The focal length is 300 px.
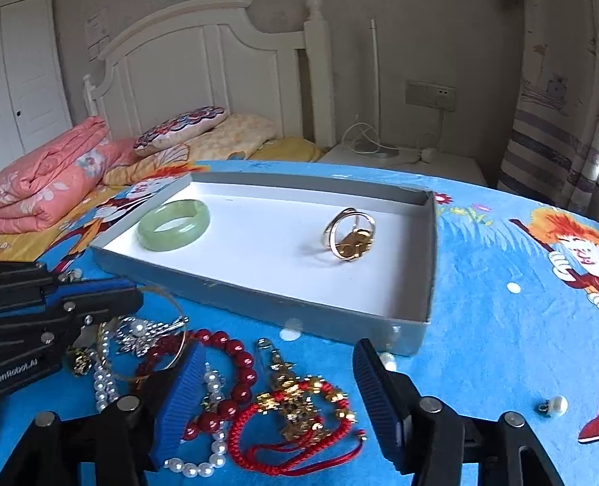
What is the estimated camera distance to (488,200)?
0.323 metres

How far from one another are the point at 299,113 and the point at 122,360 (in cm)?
107.2

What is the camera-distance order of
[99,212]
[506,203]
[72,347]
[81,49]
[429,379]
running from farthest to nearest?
[81,49] > [99,212] > [506,203] > [72,347] > [429,379]

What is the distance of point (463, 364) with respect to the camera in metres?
0.152

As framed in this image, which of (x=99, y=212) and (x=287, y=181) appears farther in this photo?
(x=99, y=212)

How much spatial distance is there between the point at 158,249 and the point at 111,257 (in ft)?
0.156

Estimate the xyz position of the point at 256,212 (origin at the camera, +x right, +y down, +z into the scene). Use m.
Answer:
(-0.045, -0.032, 0.314)

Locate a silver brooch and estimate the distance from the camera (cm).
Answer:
(140, 335), 17.4 cm

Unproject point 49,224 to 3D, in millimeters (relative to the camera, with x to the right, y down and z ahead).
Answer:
(-847, -89, 767)

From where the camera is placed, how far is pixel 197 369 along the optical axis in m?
0.095

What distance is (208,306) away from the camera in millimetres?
206

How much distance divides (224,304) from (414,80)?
1007 mm

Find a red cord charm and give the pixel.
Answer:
[296,413]

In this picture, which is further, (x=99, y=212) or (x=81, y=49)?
(x=81, y=49)

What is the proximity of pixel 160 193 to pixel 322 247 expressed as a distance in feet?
0.661

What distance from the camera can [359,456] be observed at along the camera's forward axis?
11.6 cm

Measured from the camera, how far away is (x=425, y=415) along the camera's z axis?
0.212 ft

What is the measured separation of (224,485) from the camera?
0.105m

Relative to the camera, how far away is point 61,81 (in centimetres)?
144.6
